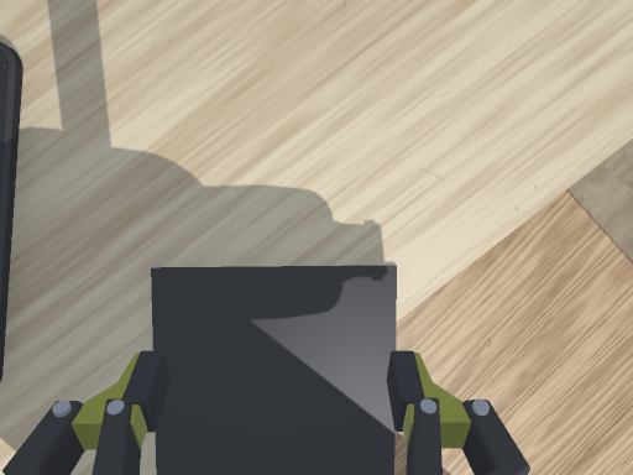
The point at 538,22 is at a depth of 207 millimeters.
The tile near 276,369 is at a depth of 207 millimeters.
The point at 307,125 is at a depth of 203 millimeters.
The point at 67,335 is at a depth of 201 millimeters.
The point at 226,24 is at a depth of 197 millimeters.
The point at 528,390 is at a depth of 219 millimeters.
